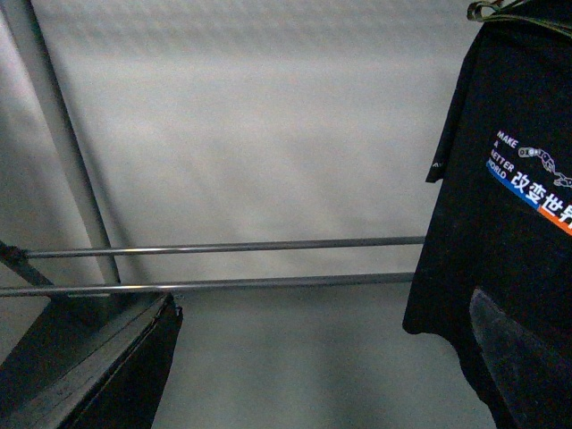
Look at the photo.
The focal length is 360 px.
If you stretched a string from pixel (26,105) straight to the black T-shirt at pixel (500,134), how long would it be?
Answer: Somewhere around 135.2 centimeters.
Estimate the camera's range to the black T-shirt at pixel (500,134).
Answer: It's roughly 61.0 centimeters from the lens.
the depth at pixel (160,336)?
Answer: Maybe 8.6 centimeters.
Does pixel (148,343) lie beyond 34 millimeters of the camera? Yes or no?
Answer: yes
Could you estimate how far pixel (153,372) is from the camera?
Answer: About 8.4 centimeters.
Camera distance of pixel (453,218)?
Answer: I'd estimate 73.3 centimeters.
